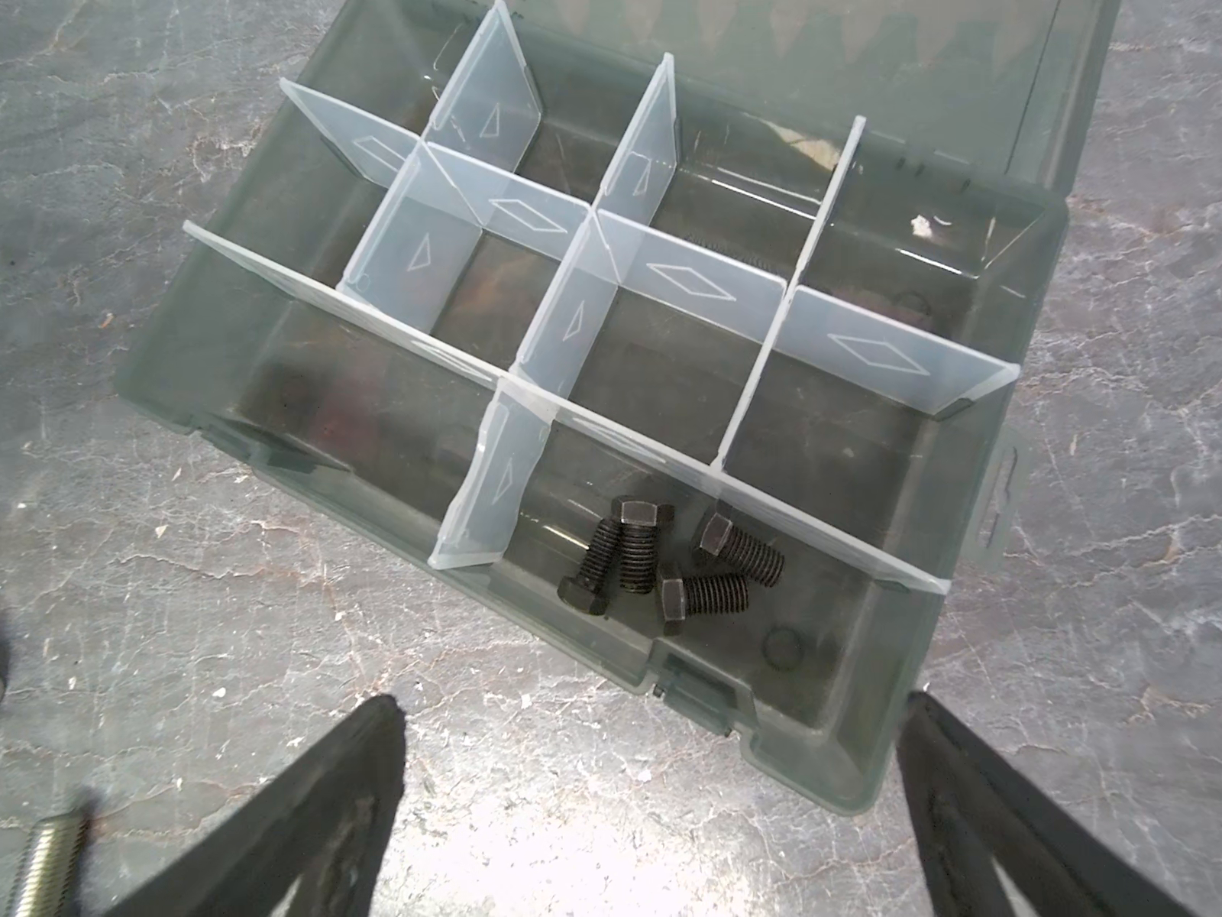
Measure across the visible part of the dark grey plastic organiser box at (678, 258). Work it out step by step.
True size ~ 29.5 cm
Edge pixels: (303, 73), (1002, 419)
Apparent size = sqrt((1002 - 303)**2 + (419 - 73)**2) = 780 px
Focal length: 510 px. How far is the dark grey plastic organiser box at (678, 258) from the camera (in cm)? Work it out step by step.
Depth = focal length * true size / apparent size = 510 * 29.5 / 780 = 19.3 cm
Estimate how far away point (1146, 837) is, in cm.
17.5
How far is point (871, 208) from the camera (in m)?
0.210
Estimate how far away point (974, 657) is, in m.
0.191
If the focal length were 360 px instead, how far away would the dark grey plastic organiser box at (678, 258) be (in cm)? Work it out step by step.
Depth = focal length * true size / apparent size = 360 * 29.5 / 780 = 13.6 cm
